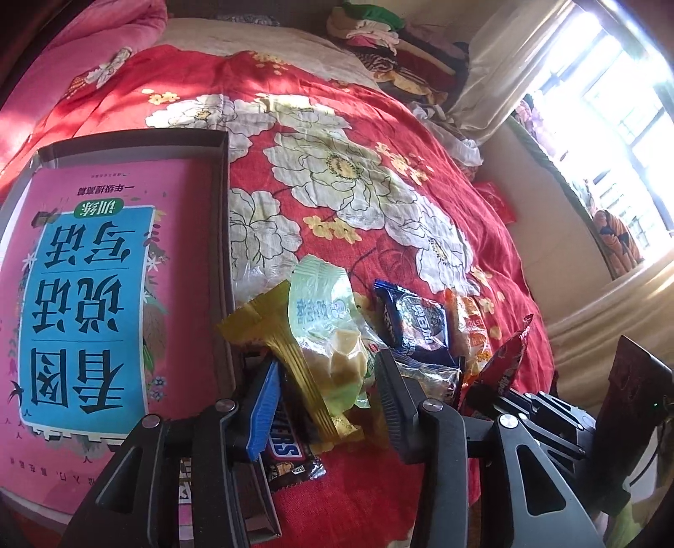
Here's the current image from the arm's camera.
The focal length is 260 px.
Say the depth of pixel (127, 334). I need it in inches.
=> 4.8 inches
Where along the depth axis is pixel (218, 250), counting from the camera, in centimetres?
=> 16.7 centimetres
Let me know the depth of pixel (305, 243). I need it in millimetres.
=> 206 millimetres
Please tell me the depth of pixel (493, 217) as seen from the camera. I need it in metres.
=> 0.387 metres
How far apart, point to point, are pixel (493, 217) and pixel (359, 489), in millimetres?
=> 452 millimetres
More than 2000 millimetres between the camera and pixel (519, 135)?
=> No
